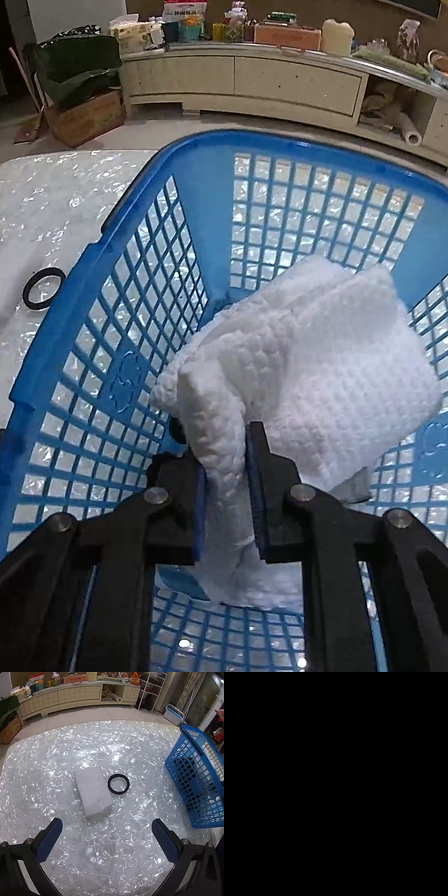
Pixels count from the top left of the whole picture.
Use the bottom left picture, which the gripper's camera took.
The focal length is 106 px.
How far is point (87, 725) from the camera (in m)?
0.298
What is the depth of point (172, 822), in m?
0.202
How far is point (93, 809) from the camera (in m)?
0.179
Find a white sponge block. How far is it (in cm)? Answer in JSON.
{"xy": [93, 792], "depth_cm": 19.1}
